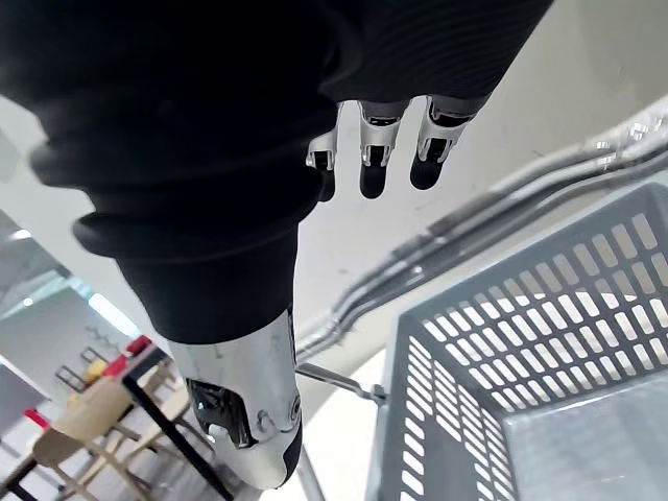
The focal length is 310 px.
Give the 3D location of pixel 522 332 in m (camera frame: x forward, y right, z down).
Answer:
(0.345, 0.216, 0.077)

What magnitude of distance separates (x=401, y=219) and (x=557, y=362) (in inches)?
14.26

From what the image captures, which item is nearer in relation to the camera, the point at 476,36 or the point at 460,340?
the point at 476,36

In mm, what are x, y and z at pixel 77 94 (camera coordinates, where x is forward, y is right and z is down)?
(66, -52, -35)

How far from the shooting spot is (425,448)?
0.278 metres

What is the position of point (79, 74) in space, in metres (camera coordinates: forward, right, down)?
(0.063, -0.050, -0.038)

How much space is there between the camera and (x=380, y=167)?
21.6 cm

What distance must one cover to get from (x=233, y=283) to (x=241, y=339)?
0.067 feet

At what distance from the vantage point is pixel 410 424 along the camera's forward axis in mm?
280

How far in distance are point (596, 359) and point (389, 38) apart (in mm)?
394

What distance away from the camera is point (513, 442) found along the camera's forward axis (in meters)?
0.363

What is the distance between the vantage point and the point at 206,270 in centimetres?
9.5

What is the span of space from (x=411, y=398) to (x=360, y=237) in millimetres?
390

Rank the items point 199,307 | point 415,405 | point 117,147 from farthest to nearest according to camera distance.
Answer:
1. point 415,405
2. point 199,307
3. point 117,147

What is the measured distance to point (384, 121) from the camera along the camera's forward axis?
180 mm

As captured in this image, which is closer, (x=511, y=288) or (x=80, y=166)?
(x=80, y=166)

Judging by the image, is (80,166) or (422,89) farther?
(422,89)

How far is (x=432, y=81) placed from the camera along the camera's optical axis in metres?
0.114

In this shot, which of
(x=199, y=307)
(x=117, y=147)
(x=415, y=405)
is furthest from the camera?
(x=415, y=405)

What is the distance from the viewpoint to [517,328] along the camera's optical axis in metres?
0.341

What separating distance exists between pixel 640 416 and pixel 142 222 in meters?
0.447

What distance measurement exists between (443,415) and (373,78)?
32.4cm

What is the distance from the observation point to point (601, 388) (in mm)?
336
